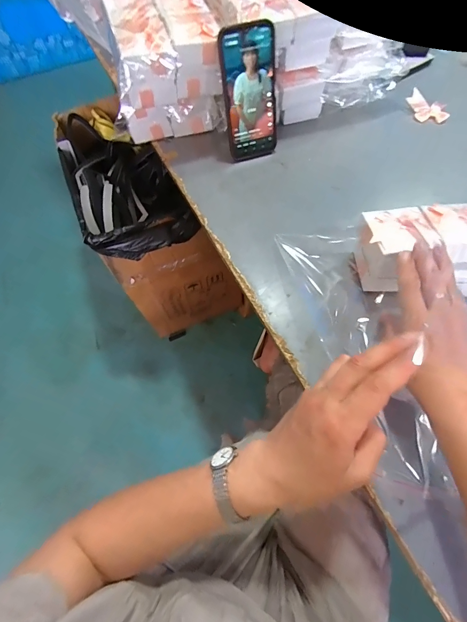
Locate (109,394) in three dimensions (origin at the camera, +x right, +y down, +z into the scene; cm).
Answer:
(-47.1, 31.8, 116.1)

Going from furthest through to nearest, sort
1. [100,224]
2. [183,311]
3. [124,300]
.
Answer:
[124,300]
[183,311]
[100,224]

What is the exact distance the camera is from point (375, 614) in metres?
0.349

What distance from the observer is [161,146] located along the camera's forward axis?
55.4 centimetres

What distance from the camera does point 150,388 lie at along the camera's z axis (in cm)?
113.8

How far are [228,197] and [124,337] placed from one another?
0.872m

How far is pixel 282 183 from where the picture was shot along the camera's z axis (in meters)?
0.499

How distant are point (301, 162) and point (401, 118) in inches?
8.72

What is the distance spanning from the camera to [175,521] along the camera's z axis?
251 mm

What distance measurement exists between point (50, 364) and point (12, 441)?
30.3 centimetres

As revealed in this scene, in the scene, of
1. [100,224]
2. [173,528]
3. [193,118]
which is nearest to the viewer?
[173,528]

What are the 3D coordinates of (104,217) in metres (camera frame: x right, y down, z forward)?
(-0.293, -0.212, 0.693)

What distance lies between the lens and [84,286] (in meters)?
1.299

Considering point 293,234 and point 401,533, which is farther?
point 293,234

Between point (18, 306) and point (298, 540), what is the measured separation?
1496 mm

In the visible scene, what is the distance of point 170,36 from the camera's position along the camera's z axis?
413 mm

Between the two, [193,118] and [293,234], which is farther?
[193,118]

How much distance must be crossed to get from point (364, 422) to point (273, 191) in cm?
39.3

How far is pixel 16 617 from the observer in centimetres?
20.1

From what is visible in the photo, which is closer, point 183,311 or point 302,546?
point 302,546

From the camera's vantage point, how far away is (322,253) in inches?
17.41

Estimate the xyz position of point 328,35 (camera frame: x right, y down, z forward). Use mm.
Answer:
(142, -412, 456)

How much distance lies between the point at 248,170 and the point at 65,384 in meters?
1.116
